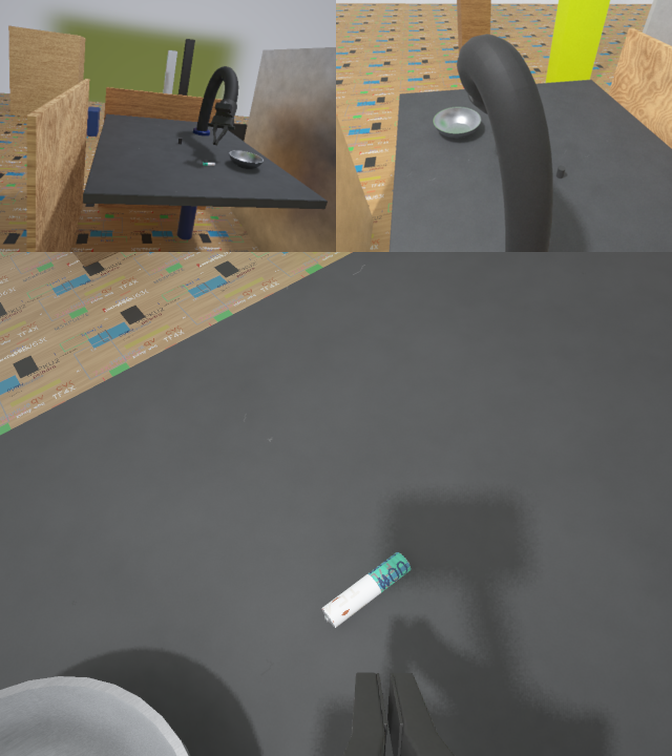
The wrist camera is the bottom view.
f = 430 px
Input: Along the gripper's pointing direction, would the battery lie beyond a 4 centimetres advance? (Y/N)
Output: Y
